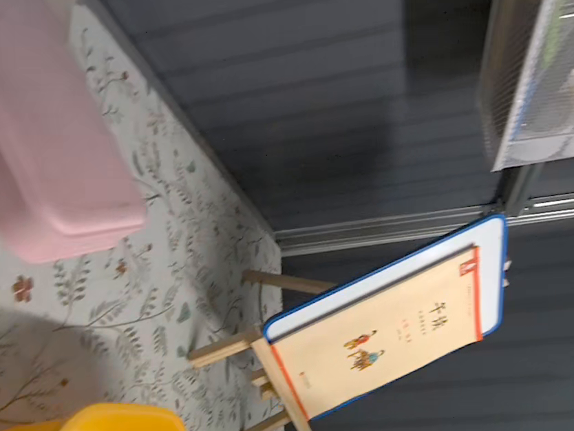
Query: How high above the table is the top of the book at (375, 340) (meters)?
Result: 0.304 m
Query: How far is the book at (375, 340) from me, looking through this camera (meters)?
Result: 0.550 m
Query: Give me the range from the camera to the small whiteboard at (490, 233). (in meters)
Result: 0.510 m
